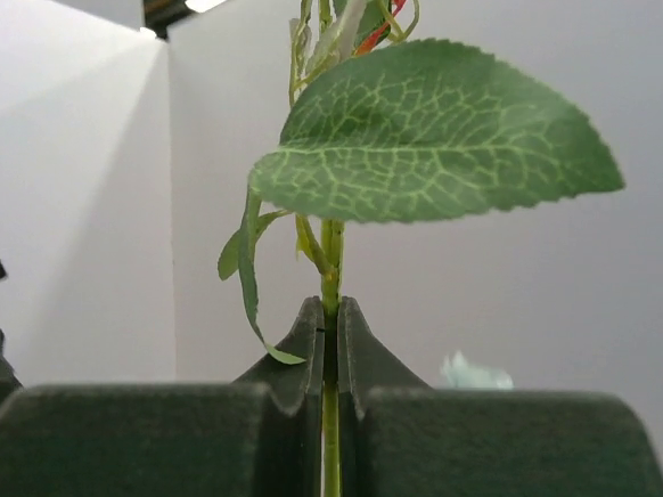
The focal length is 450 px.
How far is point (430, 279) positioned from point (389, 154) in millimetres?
496

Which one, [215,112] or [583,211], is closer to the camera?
[583,211]

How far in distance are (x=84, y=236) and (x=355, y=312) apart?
767 millimetres

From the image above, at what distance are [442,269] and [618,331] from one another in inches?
7.65

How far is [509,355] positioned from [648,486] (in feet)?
1.678

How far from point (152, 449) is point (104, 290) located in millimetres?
849

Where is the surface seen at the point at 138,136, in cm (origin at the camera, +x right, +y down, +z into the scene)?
(-36.4, -21.2, 84.6)

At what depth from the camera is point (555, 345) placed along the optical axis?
0.468 meters

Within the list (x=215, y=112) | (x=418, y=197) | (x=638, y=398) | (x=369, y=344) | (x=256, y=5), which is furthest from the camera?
(x=215, y=112)

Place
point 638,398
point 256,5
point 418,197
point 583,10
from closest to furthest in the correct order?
point 418,197 → point 638,398 → point 583,10 → point 256,5

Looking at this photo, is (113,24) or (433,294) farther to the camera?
(113,24)

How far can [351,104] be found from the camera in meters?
0.085

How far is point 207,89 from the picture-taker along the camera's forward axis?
2.698 ft

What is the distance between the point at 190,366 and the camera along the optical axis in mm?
857

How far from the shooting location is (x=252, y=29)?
0.754 m

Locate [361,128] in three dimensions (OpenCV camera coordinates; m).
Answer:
(0.006, -0.022, 0.083)

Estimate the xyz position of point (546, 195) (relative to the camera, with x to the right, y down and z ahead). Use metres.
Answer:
(0.031, -0.008, 0.065)

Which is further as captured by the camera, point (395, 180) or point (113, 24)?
point (113, 24)

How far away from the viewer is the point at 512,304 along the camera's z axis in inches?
19.54

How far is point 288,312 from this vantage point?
705mm

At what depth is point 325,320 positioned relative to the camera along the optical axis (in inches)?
4.73

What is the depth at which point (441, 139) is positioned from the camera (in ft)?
0.250

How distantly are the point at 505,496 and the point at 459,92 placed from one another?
0.066m
